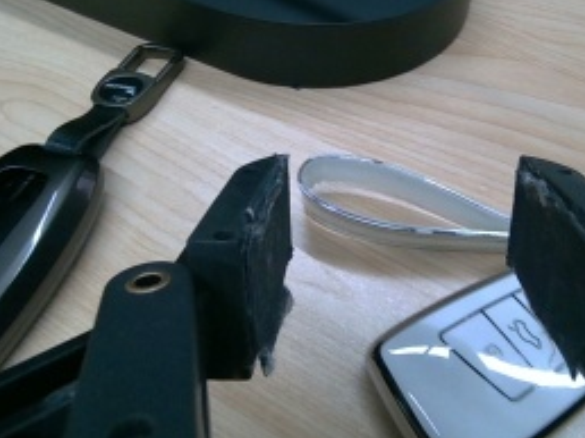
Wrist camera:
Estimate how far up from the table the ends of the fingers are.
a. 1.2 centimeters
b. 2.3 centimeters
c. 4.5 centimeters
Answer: c
